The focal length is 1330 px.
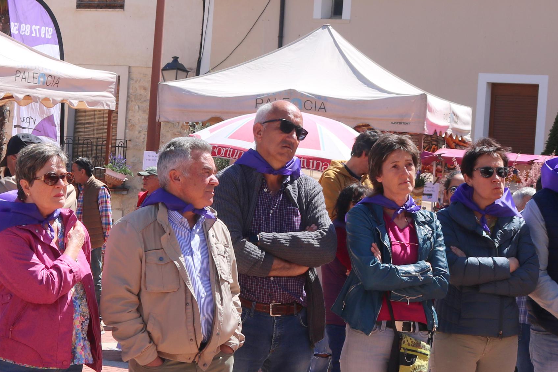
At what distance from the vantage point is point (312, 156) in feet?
48.5

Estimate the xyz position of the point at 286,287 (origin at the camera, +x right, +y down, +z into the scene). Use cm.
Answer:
(3, 47, 622)

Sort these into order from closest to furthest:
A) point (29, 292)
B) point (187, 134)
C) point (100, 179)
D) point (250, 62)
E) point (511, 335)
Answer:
point (29, 292) → point (511, 335) → point (100, 179) → point (250, 62) → point (187, 134)

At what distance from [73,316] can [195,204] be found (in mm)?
706

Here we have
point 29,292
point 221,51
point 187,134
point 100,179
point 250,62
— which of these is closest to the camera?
point 29,292

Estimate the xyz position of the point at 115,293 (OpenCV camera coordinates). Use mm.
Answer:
(-689, 452, 5550)

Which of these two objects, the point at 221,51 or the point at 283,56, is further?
the point at 221,51

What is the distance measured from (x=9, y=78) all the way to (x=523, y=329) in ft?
27.2

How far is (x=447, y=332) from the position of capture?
655cm

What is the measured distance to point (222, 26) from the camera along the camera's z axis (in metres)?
33.6

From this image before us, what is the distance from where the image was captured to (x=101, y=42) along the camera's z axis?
35737mm

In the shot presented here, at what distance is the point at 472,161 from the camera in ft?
22.0

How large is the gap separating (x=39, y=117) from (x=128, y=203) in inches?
724

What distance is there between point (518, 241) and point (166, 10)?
2932 centimetres

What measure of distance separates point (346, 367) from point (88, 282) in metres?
1.31

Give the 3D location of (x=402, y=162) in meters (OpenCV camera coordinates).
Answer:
(0.58, -0.11, 6.29)

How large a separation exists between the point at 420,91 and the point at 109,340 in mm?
5144

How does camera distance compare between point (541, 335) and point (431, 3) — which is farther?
point (431, 3)

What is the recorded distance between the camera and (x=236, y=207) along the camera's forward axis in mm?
6166

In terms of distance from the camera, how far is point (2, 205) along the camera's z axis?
18.4 feet

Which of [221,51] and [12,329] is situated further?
[221,51]

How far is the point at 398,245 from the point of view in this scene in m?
6.28

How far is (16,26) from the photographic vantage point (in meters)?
17.6
